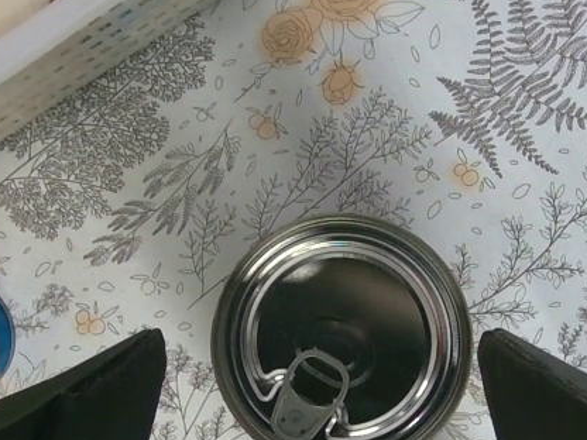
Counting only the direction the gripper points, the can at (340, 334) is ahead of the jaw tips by 19mm.
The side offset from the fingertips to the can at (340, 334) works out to 6mm to the right.
